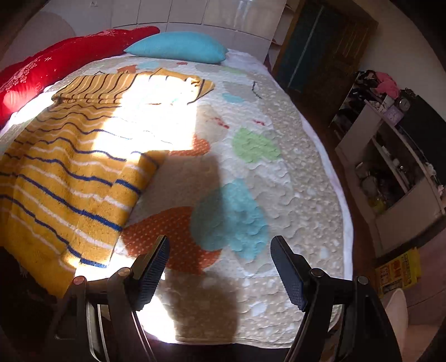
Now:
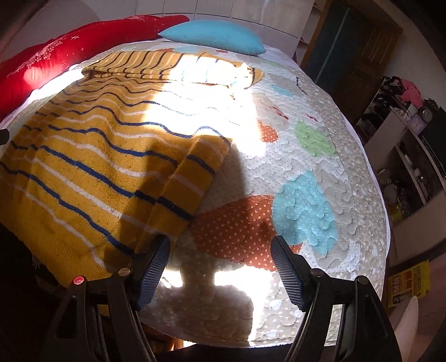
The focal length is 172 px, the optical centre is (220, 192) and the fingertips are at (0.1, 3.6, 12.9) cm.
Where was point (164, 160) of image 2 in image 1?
[103, 183]
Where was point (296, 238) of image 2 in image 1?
[214, 244]
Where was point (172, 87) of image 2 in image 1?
[120, 111]
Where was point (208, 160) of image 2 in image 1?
[132, 182]
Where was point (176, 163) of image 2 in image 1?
[111, 185]
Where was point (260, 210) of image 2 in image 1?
[178, 220]
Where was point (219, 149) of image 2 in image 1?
[144, 170]
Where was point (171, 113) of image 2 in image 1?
[115, 139]
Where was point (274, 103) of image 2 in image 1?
[219, 113]
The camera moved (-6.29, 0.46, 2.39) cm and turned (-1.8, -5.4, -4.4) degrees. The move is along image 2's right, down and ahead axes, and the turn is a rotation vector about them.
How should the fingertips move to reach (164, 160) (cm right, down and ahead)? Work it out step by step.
Same point in image 1: (103, 183)
Lens distortion: too large to triangulate
Depth ≈ 14.2 cm
Right of the camera ≈ -4.8 cm
Down from the camera ≈ -2.8 cm
From the fingertips = (right, down, depth) − fingertips = (-4.8, -2.8, 14.2) − (0.1, 3.6, 12.9) = (-4.9, -6.4, 1.3) cm
If I closed now, would that point be between the fingertips? no
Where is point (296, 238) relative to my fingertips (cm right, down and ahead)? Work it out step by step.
Same point in image 1: (214, 244)
Lens distortion: too large to triangulate
Depth ≈ 14.3 cm
Right of the camera ≈ 7.0 cm
Down from the camera ≈ 4.3 cm
From the fingertips = (right, down, depth) − fingertips = (7.0, 4.3, 14.3) − (0.1, 3.6, 12.9) = (6.9, 0.7, 1.4) cm
If I closed now, would that point be between the fingertips? no
